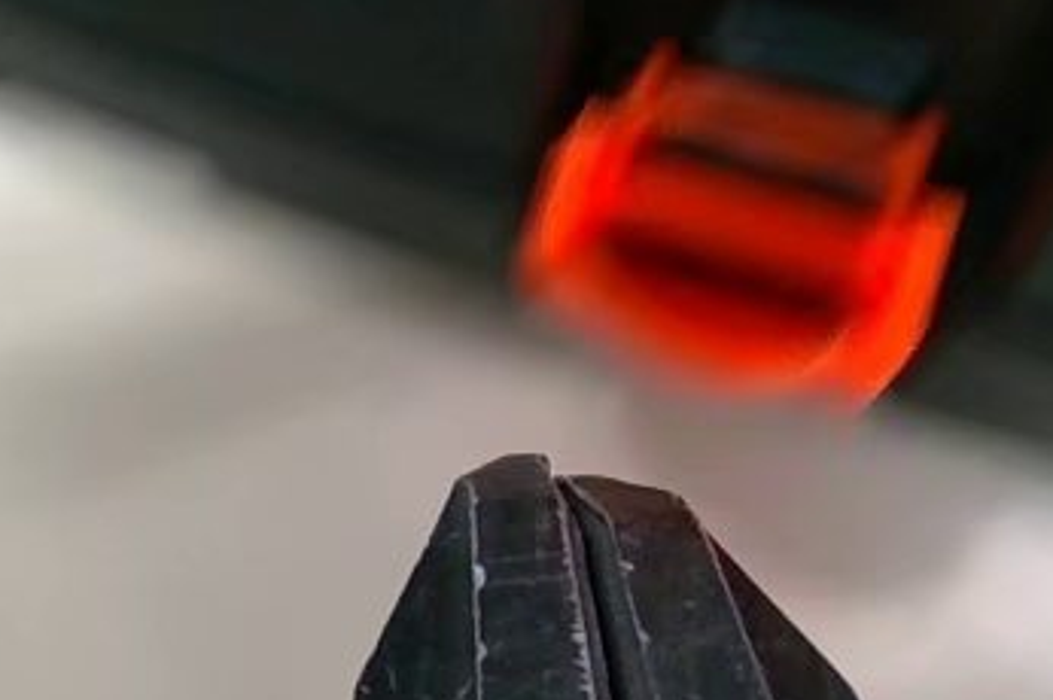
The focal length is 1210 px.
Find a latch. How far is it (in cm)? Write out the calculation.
Location: (744, 223)
Endpoints: (561, 140), (949, 254)
Apparent size = sqrt((949 - 561)^2 + (254 - 140)^2) = 404 px
True size: about 2.9 cm
Depth = focal length * true size / apparent size = 1210 * 2.9 / 404 = 8.7 cm
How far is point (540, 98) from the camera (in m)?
0.09
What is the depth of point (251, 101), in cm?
10.1
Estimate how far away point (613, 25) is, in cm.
8.9
